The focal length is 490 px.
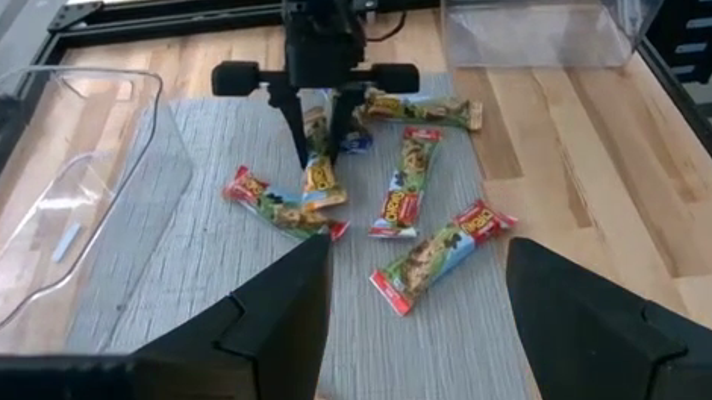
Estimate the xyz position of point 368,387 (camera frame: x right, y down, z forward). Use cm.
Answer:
(1.0, 13.5, 36.2)

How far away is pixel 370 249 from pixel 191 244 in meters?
0.16

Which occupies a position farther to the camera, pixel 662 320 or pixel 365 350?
pixel 365 350

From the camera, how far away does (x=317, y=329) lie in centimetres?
9.1

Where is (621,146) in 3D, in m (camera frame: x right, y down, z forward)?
(0.267, -0.054, 0.473)

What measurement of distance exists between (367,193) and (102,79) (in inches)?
15.63

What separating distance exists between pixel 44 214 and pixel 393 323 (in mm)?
364

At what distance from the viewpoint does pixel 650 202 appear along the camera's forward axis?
1.409 ft

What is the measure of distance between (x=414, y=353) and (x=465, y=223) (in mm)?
118

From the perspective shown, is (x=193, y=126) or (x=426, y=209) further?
(x=193, y=126)

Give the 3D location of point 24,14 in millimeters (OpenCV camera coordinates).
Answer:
(-1705, -960, 2567)

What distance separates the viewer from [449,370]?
1.188 ft

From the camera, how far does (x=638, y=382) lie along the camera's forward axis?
0.206ft

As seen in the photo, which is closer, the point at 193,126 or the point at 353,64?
the point at 353,64

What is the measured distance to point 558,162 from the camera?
469mm

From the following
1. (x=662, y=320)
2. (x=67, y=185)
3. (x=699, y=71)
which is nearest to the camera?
(x=662, y=320)

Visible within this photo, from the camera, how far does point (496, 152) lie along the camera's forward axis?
48.6 centimetres

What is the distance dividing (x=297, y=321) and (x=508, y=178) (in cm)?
42.0

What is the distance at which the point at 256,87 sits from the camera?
43.8 centimetres

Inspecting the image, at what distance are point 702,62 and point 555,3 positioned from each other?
44.4 cm

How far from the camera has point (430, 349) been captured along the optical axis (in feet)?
1.22

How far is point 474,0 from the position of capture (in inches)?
19.72

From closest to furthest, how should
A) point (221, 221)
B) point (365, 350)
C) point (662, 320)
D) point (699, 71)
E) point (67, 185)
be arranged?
point (662, 320), point (365, 350), point (221, 221), point (67, 185), point (699, 71)
